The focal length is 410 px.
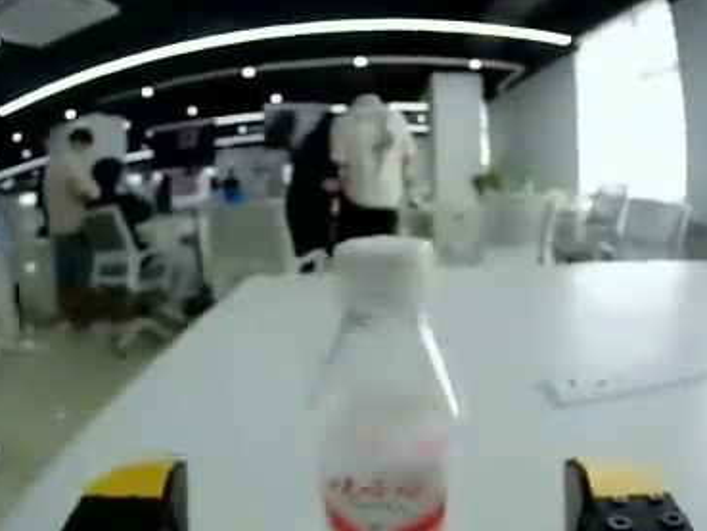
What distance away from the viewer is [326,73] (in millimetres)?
5022

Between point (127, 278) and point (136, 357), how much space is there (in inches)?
22.88

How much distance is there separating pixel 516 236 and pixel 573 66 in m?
3.098

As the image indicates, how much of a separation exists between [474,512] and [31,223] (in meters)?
4.581

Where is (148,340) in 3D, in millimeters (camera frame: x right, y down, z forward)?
(-1571, 544, 2784)

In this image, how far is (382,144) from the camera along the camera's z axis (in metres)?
2.419

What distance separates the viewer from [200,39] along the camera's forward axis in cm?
342.9

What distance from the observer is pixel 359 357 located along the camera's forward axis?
127mm

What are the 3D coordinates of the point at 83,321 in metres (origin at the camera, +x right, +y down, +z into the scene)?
(-2.160, 0.401, 2.699)

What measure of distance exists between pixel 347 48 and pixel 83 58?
311.1 centimetres

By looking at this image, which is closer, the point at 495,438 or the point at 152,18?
the point at 495,438

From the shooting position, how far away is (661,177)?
2.540m

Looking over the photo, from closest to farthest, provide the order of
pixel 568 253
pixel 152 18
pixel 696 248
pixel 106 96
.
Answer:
pixel 696 248, pixel 568 253, pixel 152 18, pixel 106 96

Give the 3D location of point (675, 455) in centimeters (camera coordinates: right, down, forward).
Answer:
(24.8, 14.3, 21.4)

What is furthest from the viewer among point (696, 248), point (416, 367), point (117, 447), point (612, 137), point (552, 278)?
point (612, 137)

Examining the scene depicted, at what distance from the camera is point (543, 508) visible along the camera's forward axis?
0.201 metres

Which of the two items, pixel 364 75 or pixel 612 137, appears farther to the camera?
pixel 364 75

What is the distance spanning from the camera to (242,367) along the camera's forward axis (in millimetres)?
451

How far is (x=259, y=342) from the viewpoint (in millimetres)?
525

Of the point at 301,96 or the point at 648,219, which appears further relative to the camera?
the point at 301,96

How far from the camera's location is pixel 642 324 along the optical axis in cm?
48.0

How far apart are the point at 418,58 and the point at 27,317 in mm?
5294

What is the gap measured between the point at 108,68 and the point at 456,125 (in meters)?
4.396
